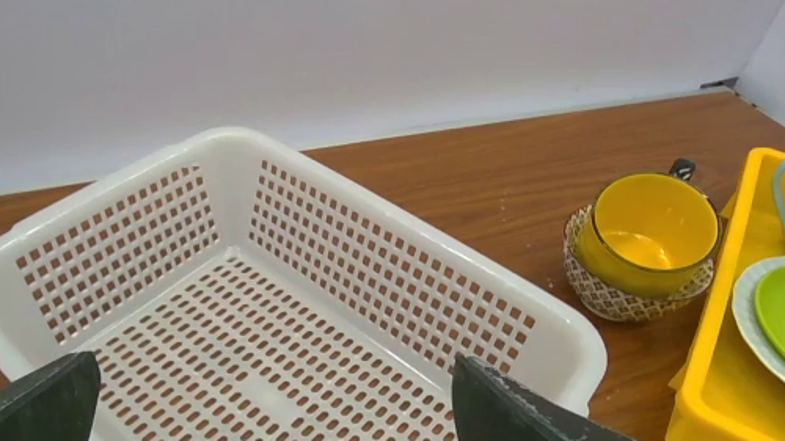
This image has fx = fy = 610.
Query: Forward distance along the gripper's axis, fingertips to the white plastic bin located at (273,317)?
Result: approximately 223 mm
